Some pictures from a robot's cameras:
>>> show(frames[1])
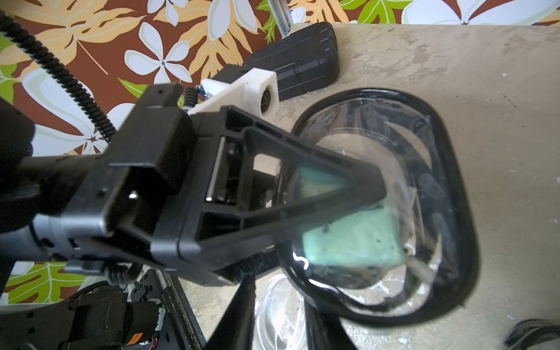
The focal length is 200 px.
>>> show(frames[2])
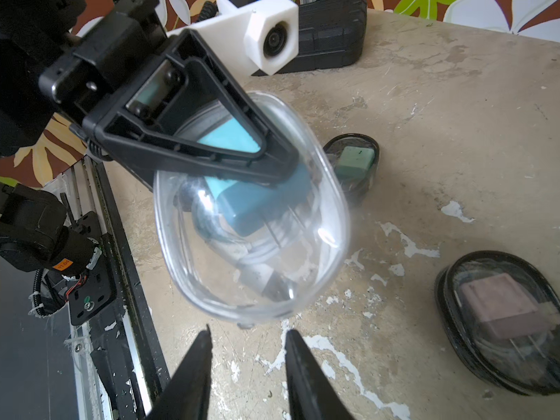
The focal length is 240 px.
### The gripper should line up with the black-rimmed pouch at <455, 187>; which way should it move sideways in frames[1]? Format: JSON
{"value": "right"}

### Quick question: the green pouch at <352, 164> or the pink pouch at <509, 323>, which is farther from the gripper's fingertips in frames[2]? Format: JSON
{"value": "green pouch"}

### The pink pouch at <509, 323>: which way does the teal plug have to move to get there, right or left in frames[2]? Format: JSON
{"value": "right"}

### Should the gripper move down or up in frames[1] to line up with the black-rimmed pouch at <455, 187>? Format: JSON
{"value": "up"}

